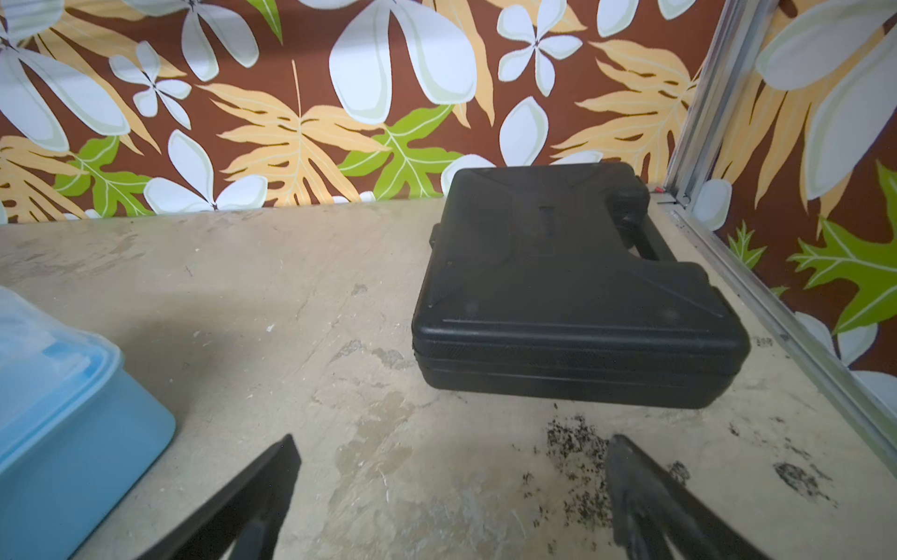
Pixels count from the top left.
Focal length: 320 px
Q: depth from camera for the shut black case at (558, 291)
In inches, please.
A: 7.8 in.
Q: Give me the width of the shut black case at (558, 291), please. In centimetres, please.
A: I'd estimate 18.4 cm.
